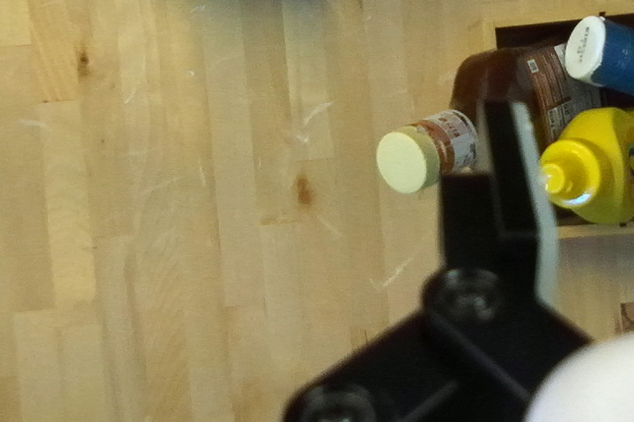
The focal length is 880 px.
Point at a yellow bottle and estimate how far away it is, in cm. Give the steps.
Location: (614, 170)
Edge pixels: (602, 108), (627, 221)
Size in pixels = √((627 - 602)² + (221 - 108)²) = 116 px
Real size ≈ 7.2 cm
Depth = focal length × real size / size in pixels = 880 × 7.2 / 116 = 54.6 cm
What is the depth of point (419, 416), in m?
0.106
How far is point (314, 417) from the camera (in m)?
0.103
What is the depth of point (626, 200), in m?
0.532
